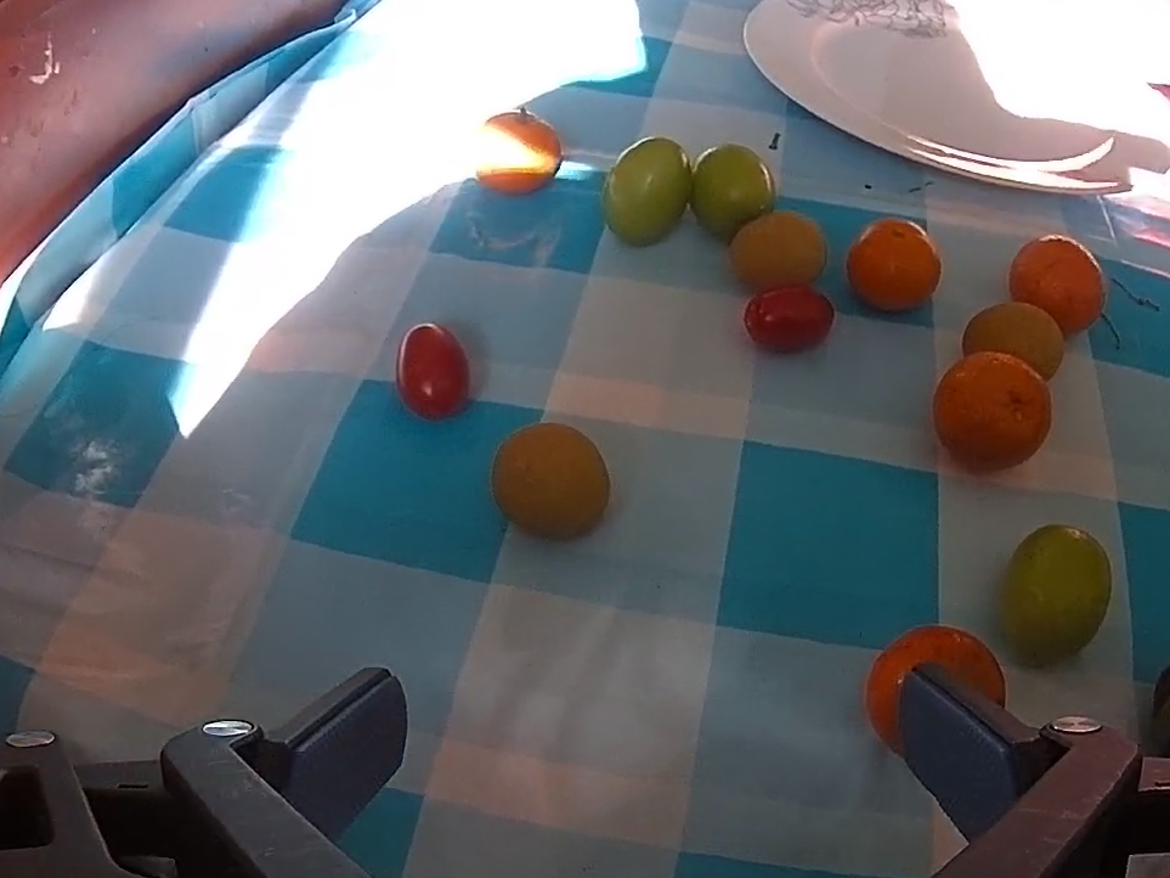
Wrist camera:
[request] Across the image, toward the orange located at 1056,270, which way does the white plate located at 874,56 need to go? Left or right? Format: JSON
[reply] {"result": "right"}
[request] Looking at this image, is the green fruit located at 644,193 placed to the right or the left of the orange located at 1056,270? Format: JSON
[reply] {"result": "left"}
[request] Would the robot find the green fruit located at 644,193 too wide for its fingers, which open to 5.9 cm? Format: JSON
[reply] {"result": false}
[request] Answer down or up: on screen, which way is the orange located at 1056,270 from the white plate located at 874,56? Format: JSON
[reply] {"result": "down"}
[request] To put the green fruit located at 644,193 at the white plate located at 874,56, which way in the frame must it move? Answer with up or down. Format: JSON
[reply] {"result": "up"}
